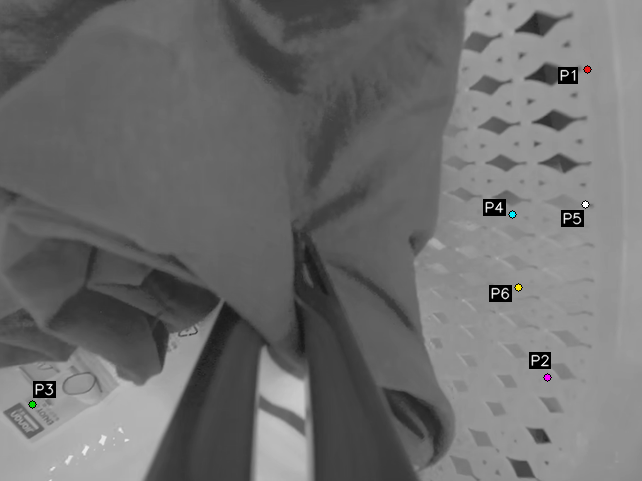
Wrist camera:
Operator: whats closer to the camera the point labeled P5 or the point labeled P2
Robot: The point labeled P5.
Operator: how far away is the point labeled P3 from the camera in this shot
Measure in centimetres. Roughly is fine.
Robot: 13 cm.
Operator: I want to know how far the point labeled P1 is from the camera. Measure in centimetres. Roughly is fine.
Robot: 8 cm.
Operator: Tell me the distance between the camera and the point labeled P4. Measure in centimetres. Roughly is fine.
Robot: 12 cm.
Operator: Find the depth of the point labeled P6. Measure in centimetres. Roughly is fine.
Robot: 13 cm.
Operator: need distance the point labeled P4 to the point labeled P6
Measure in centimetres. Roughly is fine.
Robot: 3 cm.
